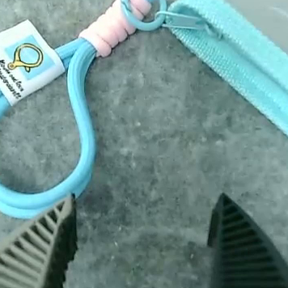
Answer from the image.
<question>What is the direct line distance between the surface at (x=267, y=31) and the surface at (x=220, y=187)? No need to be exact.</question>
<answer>7 centimeters or so.</answer>
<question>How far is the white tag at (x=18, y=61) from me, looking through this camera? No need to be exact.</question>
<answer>Its depth is about 16 centimeters.</answer>
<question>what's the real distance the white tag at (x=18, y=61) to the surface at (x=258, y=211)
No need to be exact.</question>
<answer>About 12 centimeters apart.</answer>
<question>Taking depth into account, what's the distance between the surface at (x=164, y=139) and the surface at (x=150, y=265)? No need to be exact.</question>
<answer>Close to 5 centimeters.</answer>
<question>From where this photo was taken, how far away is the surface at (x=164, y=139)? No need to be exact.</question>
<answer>About 16 centimeters.</answer>
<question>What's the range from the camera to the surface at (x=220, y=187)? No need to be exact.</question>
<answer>About 16 centimeters from the camera.</answer>
